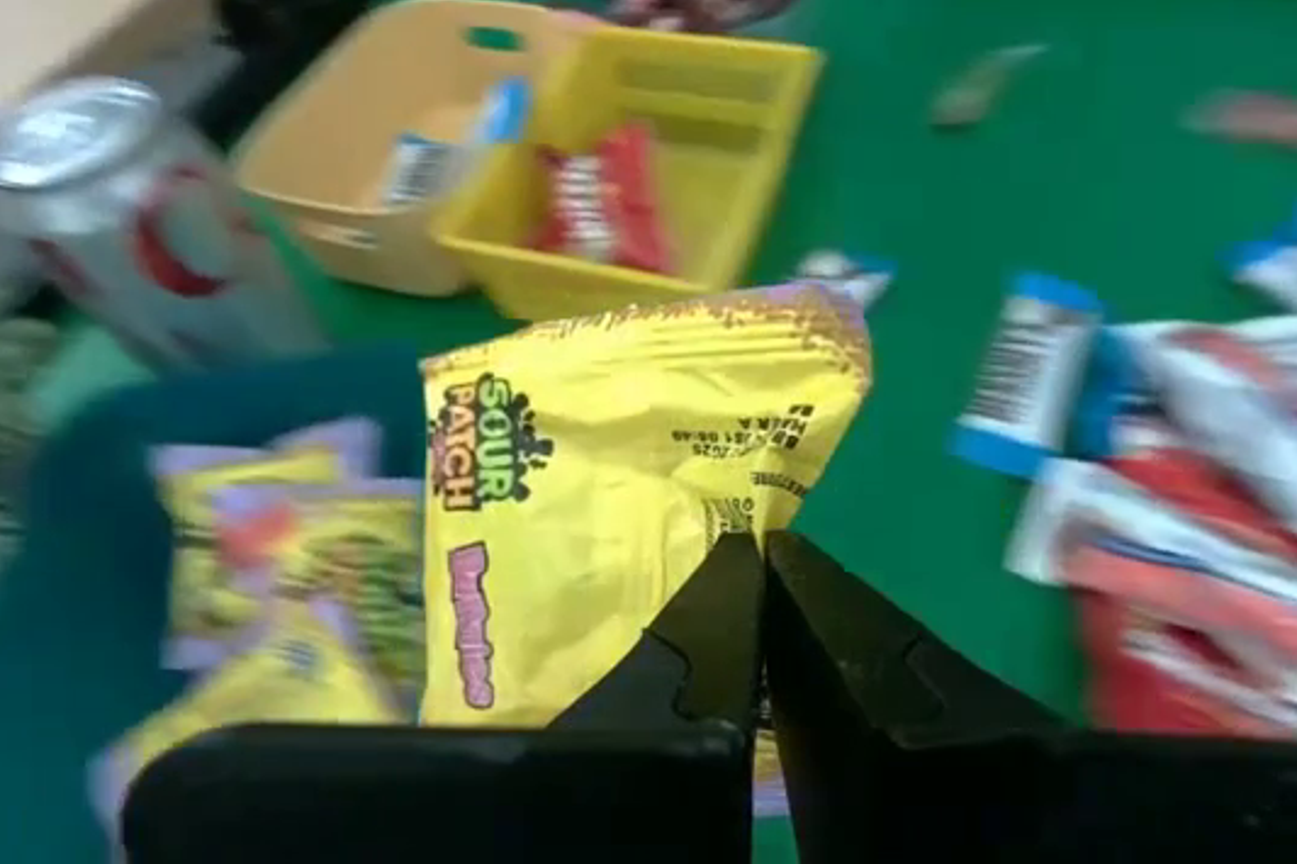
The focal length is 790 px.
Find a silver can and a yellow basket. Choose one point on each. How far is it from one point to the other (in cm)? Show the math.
Silver can: at (105, 183), depth ≈ 23.2 cm
Yellow basket: at (716, 88), depth ≈ 36.4 cm
Difference across the image ≈ 21.0 cm
Depth difference = 36.4 - 23.2 = 13.2 cm
Distance = √(difference across the image² + depth difference²) = √(21.0² + 13.2²) = 24.8 cm
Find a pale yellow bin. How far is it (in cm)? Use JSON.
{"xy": [402, 76], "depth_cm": 40.5}
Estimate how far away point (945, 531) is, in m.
0.273
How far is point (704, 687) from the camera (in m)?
0.064
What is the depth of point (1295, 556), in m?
0.231
